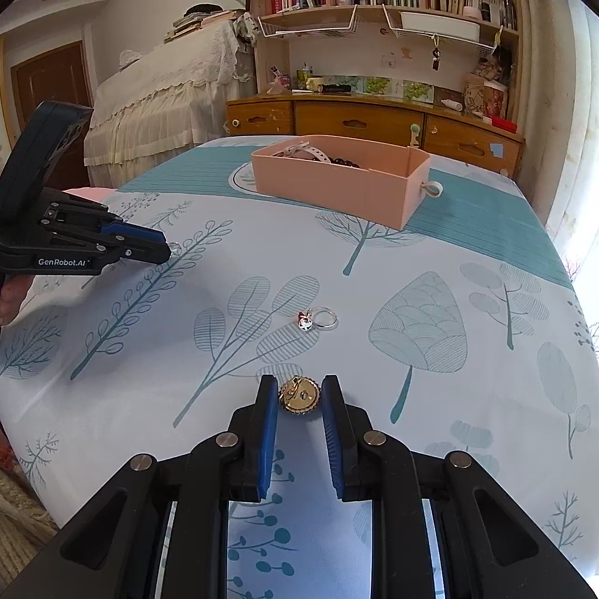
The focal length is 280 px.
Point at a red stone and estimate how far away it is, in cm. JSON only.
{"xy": [302, 315], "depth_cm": 15.9}
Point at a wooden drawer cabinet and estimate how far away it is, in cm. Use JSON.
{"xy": [368, 122], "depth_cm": 79.0}
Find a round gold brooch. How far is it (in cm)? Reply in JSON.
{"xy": [298, 395], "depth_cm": 12.6}
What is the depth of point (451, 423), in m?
0.114
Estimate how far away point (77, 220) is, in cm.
16.7
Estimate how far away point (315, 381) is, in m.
0.136
